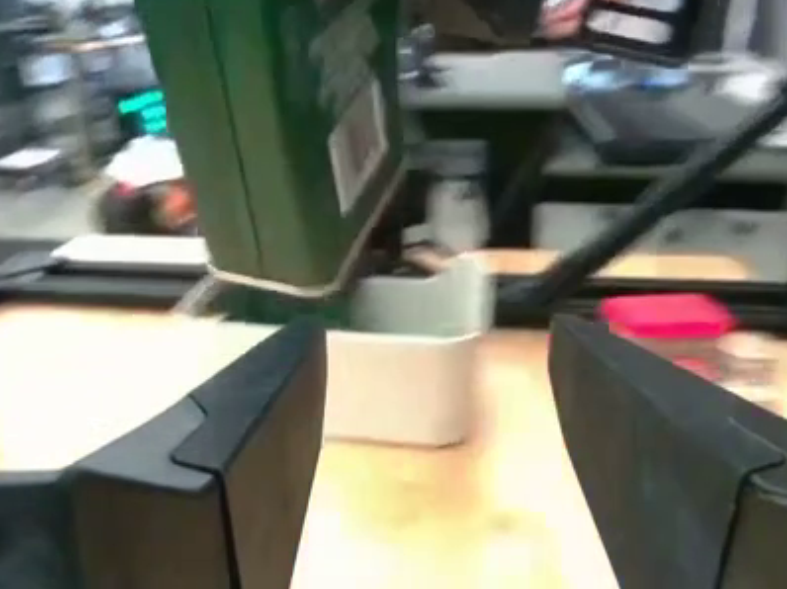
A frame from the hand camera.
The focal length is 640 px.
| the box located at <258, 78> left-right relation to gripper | left |
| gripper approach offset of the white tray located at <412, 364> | 230 mm |
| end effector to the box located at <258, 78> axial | 13 mm |
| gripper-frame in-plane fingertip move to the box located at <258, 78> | left 30 mm; up 44 mm |
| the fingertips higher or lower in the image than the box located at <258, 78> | lower |
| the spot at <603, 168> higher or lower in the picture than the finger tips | higher |
